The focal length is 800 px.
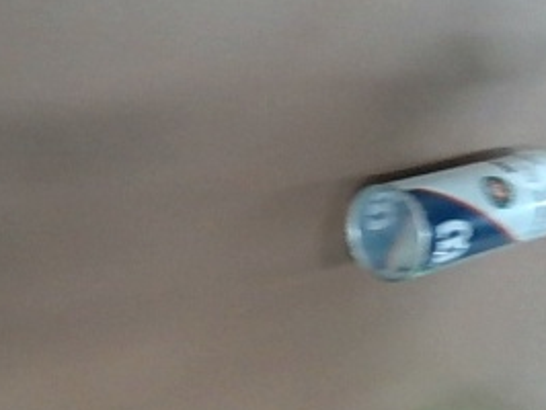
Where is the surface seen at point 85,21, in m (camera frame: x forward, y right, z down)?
(0.438, -0.105, -0.102)

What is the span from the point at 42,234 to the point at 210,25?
16.4 centimetres

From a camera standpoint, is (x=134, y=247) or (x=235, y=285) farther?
(x=235, y=285)

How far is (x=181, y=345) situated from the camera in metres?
0.572

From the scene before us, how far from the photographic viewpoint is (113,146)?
1.567ft

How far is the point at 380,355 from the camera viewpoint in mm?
735

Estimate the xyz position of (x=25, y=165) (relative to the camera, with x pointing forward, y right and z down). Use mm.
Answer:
(445, -142, -23)

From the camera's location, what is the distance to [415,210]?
579 mm

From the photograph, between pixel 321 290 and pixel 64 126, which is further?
pixel 321 290

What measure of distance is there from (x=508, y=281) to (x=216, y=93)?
1.451 ft

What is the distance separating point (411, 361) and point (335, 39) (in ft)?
1.138

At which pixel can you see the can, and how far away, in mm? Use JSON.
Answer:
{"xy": [466, 210], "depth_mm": 601}

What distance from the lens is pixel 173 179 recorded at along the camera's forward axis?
0.515 metres

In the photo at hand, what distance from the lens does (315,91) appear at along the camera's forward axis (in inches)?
22.38

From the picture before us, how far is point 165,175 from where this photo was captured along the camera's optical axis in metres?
0.510

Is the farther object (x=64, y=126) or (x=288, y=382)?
(x=288, y=382)

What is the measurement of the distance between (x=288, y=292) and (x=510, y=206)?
18.1cm

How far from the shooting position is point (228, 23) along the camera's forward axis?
50.1 cm
